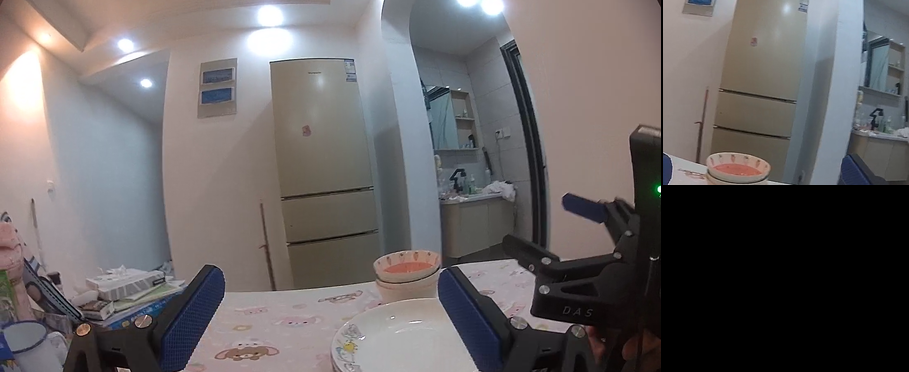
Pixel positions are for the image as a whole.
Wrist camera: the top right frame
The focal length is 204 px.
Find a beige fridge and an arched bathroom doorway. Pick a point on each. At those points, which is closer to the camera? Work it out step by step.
Beige fridge: at (764, 77), depth ≈ 132.8 cm
Arched bathroom doorway: at (890, 83), depth ≈ 187.5 cm
Compare the depths: 132.8 < 187.5
Closer: beige fridge
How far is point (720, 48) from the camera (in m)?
1.808
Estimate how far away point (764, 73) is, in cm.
132.9
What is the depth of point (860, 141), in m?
1.433
